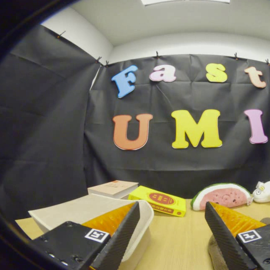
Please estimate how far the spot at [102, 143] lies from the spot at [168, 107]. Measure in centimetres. 60
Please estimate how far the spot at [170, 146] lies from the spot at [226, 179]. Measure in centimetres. 48
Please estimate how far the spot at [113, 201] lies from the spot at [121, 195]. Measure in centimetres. 26
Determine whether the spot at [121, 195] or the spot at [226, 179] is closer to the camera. spot at [121, 195]
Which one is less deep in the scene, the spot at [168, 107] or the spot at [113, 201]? spot at [113, 201]
